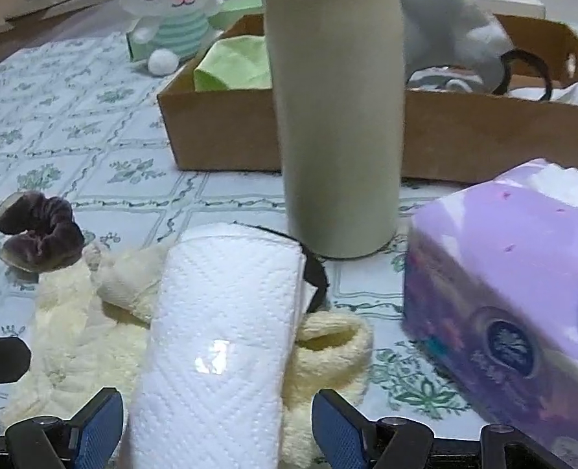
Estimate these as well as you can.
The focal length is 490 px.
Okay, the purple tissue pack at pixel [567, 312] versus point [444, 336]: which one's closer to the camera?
purple tissue pack at pixel [567, 312]

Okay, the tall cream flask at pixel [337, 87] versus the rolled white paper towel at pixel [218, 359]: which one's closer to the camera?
rolled white paper towel

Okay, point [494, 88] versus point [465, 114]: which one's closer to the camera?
point [465, 114]

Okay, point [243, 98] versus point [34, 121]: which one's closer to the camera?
point [243, 98]

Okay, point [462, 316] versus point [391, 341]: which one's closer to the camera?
point [462, 316]

